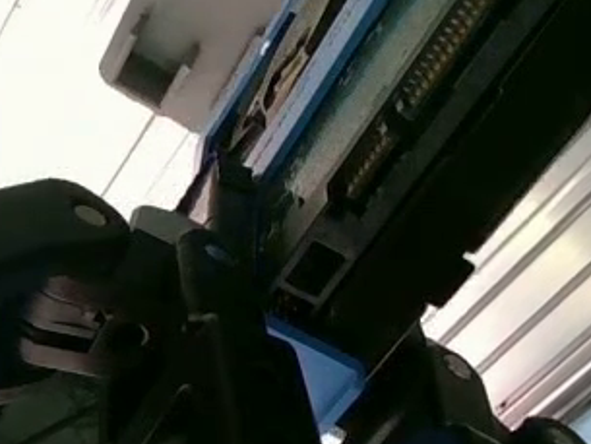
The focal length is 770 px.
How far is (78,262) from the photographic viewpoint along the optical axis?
10.5 cm

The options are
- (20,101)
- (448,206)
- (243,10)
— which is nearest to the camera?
(448,206)

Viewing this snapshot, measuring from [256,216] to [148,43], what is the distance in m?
0.329

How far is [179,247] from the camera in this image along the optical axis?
11.9 cm

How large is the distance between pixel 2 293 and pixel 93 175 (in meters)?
0.417

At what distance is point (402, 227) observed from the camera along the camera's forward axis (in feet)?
0.398

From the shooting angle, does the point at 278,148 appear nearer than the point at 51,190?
No

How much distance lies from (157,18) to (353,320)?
0.354m

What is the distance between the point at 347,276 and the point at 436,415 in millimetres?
26

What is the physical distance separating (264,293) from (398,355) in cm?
2.8

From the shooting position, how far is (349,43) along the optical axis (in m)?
0.142

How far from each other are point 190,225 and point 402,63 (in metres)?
0.044

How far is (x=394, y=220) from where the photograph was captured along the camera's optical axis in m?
0.121

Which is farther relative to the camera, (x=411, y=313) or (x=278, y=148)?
(x=278, y=148)

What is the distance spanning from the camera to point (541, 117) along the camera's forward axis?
0.114 m

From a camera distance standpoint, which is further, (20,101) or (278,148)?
(20,101)

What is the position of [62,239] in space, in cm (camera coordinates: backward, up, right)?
(-10.3, -0.2, -3.2)

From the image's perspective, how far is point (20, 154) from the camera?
0.491 metres

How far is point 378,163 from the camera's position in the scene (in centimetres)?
12.1

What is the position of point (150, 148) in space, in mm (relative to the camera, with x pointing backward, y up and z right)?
(-490, 46, -93)

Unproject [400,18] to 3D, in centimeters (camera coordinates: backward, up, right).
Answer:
(-12.9, 3.3, 1.7)

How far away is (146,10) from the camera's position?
1.453ft

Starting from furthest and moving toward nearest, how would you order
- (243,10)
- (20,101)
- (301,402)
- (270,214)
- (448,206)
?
(20,101) > (243,10) > (270,214) > (448,206) > (301,402)
